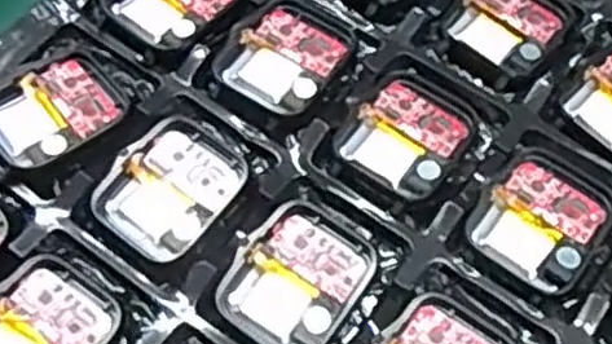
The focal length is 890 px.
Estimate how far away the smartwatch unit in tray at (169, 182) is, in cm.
27.9
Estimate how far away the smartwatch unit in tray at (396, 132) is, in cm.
28.8
